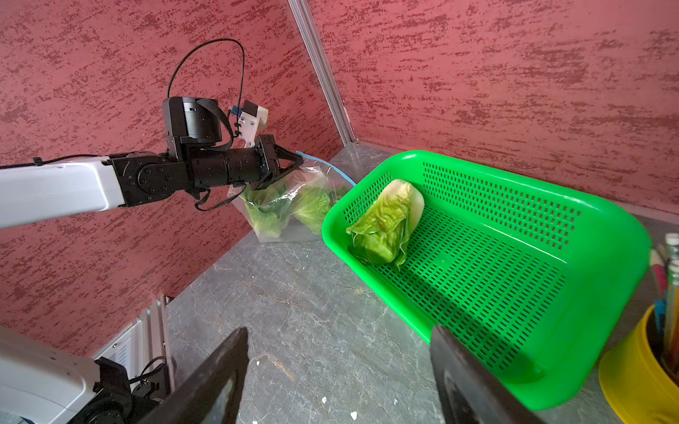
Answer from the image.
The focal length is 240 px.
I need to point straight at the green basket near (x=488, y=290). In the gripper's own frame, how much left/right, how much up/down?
Go 0.227 m to the right and 0.174 m down.
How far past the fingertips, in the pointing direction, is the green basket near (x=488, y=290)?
Estimated 0.207 m.
